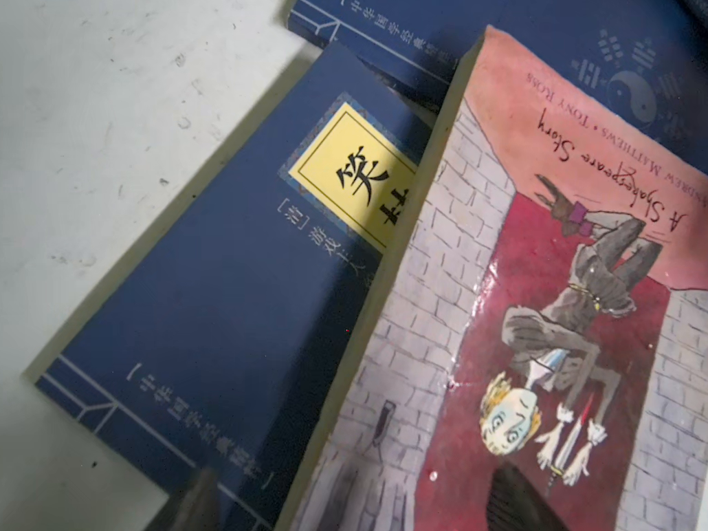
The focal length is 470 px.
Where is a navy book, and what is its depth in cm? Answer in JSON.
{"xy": [196, 370], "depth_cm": 13.2}
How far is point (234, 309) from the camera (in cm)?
13.6
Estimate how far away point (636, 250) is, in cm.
16.4
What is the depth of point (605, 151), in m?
0.165
